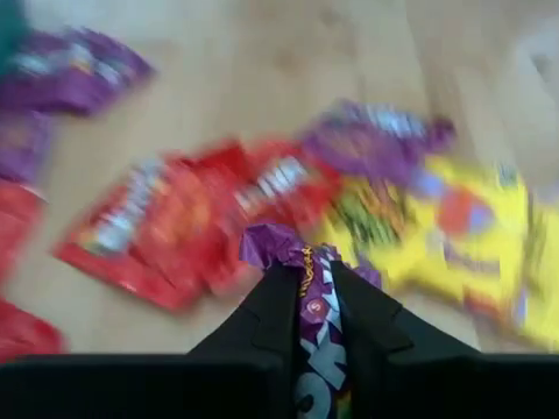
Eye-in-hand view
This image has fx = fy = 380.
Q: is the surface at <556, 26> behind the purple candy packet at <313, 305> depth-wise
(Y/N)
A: Y
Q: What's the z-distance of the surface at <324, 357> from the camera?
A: Measured from the camera, the surface at <324, 357> is 74 millimetres away.
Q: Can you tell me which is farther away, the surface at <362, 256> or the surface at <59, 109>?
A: Depth comparison of the surface at <362, 256> and the surface at <59, 109>: the farther is the surface at <59, 109>.
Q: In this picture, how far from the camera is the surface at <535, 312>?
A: In camera coordinates, the surface at <535, 312> has a depth of 155 millimetres.
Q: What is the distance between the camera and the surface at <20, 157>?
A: The surface at <20, 157> appears at a camera distance of 198 millimetres.
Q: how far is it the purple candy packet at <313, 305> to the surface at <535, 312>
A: The distance of the purple candy packet at <313, 305> from the surface at <535, 312> is about 126 millimetres.
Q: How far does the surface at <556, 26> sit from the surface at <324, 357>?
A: A string stretched from the surface at <324, 357> to the surface at <556, 26> would measure 416 millimetres.
